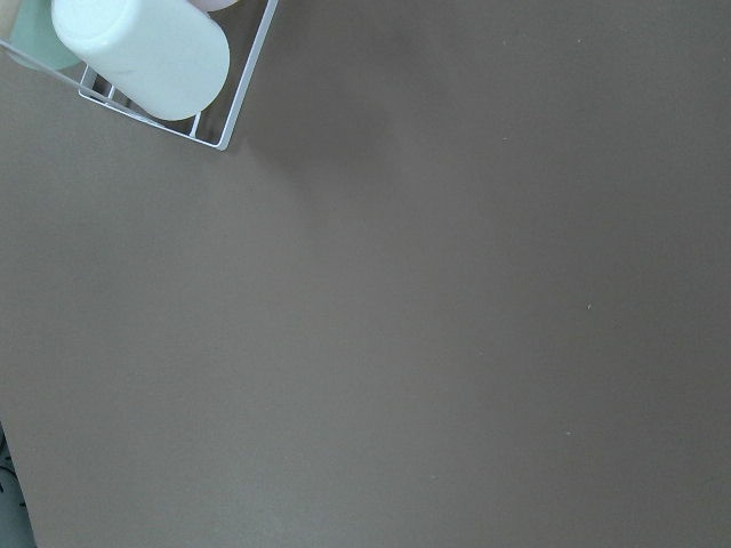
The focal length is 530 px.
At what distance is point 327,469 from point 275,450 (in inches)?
1.81

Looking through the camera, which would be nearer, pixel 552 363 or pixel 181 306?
pixel 552 363

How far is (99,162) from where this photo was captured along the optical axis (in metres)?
0.453

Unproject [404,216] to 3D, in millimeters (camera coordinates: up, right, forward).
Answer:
(49, 31, 425)

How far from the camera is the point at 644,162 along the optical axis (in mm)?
404

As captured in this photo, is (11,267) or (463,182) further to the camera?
(11,267)

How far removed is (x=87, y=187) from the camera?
45.5 centimetres

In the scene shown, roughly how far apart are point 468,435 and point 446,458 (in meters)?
0.026

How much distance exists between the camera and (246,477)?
0.449 meters

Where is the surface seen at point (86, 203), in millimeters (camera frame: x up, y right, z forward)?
(63, -240, 456)

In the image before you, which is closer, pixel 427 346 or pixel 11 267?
pixel 427 346

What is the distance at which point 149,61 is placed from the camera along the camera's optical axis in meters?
0.303

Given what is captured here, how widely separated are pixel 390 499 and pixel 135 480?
221mm

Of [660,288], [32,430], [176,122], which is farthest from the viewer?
[32,430]

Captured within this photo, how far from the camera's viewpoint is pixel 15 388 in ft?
1.543

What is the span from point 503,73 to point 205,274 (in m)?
0.290

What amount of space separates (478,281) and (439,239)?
45mm

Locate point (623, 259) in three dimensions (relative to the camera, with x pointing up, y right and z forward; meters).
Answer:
(0.013, 0.197, 0.408)

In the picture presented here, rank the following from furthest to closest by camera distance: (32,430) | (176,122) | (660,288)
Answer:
(32,430), (176,122), (660,288)

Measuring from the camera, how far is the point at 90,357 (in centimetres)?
46.1

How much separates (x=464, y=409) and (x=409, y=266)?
0.402 ft

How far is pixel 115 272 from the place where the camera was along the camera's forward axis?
455 millimetres

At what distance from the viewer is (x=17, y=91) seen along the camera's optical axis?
1.508ft
